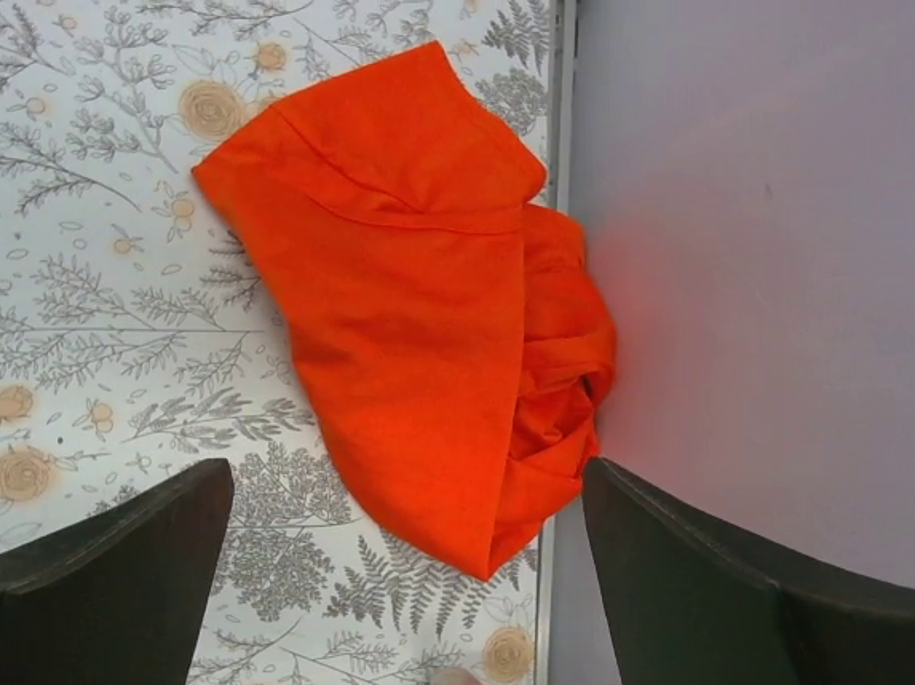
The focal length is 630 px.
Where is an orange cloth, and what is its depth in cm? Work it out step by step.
Position in the image: (454, 336)
Opposite edges: (328, 80), (542, 521)
Size in the image = √((542 - 328)² + (521 - 80)²) = 490 px
Real size ≈ 32.6 cm
Distance = focal length · real size / size in the image = 630 · 32.6 / 490 = 41.9 cm
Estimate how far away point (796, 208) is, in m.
0.34
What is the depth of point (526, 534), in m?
0.43
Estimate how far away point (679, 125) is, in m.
0.42
